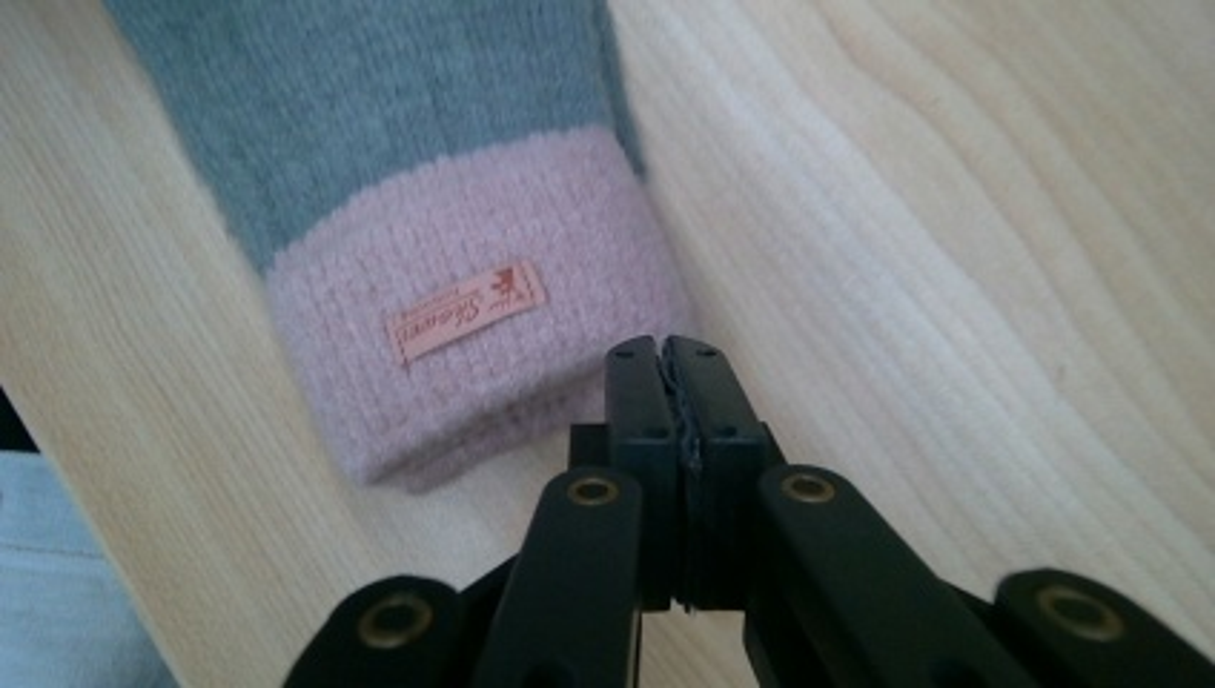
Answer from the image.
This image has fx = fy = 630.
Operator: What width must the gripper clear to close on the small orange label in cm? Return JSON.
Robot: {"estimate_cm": 1.0}
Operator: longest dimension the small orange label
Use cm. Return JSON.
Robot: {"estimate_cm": 3.2}
